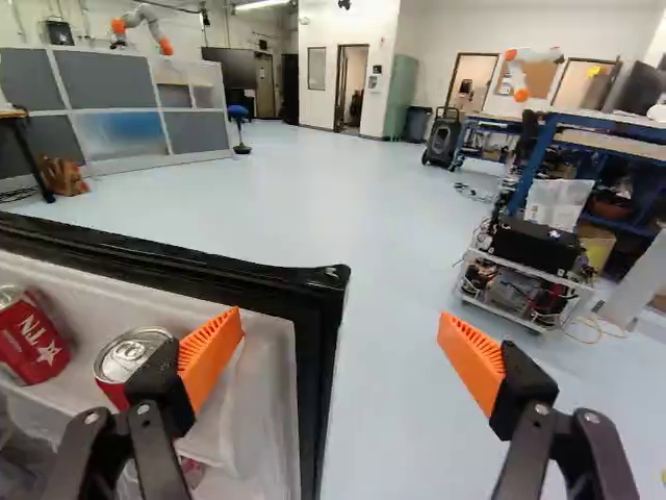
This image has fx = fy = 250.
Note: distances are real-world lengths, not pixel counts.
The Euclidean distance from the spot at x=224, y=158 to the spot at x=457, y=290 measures 3.95 meters.
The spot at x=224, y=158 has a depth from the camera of 3.89 meters.
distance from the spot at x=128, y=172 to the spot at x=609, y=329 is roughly 4.67 meters
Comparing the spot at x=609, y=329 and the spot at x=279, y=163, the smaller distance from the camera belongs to the spot at x=609, y=329.
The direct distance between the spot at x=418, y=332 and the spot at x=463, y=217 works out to 1.82 meters.
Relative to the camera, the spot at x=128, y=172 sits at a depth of 3.00 meters.
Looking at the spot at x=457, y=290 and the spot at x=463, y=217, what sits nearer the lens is the spot at x=457, y=290.
